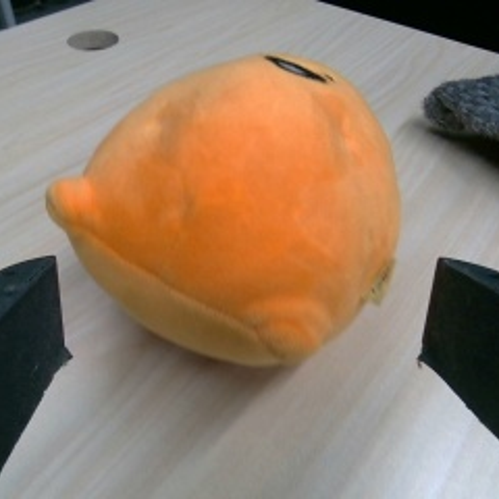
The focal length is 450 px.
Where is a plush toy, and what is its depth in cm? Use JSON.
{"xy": [242, 196], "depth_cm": 14.0}
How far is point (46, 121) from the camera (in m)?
0.334
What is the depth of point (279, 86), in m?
0.158
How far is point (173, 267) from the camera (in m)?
0.143
